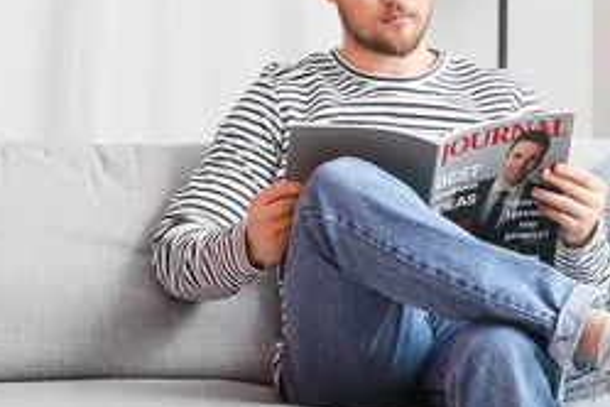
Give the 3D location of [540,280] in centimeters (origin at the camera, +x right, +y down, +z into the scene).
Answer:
(28, 9, 272)

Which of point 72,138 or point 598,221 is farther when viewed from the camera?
point 72,138

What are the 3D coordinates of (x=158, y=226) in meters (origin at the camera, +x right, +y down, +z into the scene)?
(-0.20, 0.03, 3.08)

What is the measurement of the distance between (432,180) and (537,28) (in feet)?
9.78

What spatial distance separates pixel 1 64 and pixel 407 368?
2.62m

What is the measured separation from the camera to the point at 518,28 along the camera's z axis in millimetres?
5624

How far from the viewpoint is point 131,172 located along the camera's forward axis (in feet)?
10.3

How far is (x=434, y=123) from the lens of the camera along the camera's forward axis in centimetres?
300

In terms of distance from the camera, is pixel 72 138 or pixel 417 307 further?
pixel 72 138

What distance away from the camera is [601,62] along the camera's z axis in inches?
222

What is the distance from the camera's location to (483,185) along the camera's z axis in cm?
276

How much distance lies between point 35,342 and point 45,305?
0.17 feet

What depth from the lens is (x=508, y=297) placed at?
8.82 ft

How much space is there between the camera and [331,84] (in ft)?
9.95

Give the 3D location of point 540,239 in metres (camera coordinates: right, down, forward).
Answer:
(0.30, 0.04, 2.83)

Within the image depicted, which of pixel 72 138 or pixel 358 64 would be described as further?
pixel 72 138

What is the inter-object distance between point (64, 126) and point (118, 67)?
19 cm

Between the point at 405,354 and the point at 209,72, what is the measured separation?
2.61 meters

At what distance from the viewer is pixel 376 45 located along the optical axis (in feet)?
9.82

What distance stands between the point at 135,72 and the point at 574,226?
2.62m

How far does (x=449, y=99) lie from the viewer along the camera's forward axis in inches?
119
